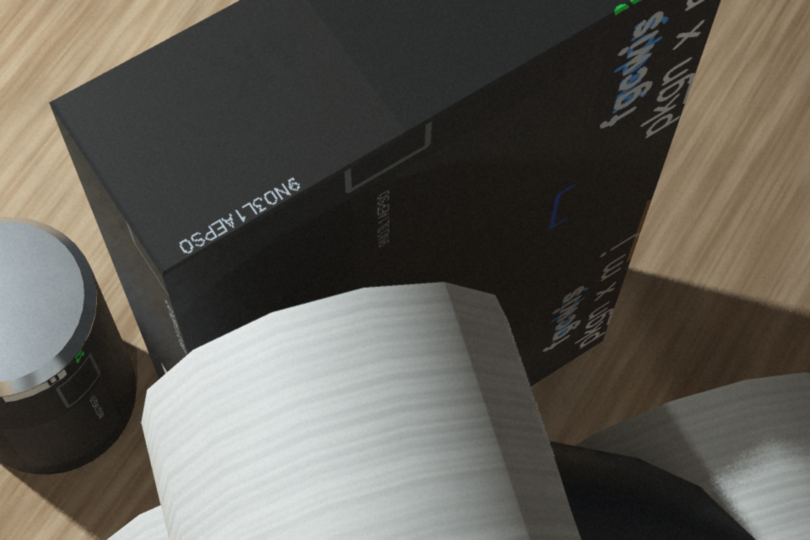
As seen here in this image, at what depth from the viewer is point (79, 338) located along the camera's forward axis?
1.907ft

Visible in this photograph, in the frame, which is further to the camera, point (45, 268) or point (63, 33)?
point (63, 33)

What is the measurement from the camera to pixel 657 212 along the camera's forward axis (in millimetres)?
725

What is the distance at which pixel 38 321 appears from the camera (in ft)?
1.908

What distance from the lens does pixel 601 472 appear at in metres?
0.421

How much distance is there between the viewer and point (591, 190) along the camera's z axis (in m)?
0.519

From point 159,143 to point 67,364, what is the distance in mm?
205

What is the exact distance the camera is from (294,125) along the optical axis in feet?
1.307

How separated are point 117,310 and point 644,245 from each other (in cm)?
24.3

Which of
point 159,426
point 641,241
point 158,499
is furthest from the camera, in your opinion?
point 641,241

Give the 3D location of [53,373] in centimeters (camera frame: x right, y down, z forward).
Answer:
(-13.1, 3.8, 57.7)

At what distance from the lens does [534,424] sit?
0.398m

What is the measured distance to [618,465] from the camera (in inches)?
17.08

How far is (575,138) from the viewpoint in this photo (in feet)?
1.546

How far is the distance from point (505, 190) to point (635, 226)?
0.125 m

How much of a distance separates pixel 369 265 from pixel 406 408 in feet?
0.299

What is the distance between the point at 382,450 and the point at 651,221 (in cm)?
38.0

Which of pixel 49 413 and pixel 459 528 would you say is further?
pixel 49 413

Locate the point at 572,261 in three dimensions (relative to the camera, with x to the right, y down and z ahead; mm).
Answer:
(62, -3, 572)

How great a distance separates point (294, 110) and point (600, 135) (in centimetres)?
12.0

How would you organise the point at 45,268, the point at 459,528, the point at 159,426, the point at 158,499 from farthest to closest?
the point at 158,499 → the point at 45,268 → the point at 159,426 → the point at 459,528

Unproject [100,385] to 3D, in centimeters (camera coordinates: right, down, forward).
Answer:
(-12.2, 4.6, 62.0)

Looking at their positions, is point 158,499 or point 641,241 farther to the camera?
point 641,241
